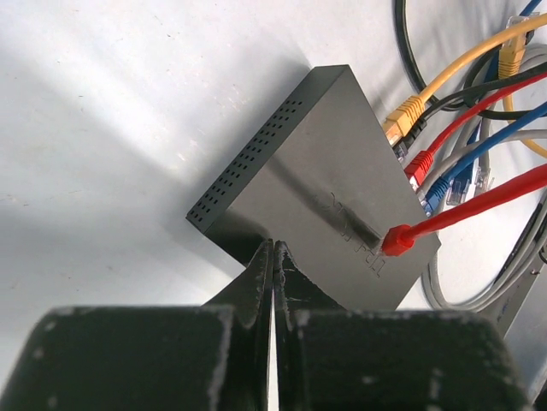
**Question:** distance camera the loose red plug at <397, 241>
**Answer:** 153 millimetres

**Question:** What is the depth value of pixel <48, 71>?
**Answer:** 105 millimetres

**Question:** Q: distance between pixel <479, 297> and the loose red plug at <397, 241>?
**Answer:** 272 millimetres

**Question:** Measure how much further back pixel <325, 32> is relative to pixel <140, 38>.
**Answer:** 50 millimetres

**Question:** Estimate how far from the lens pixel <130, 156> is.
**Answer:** 125 millimetres

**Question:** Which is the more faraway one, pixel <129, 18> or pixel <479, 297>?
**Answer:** pixel <479, 297>

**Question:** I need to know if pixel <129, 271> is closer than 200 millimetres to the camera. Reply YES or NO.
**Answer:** YES

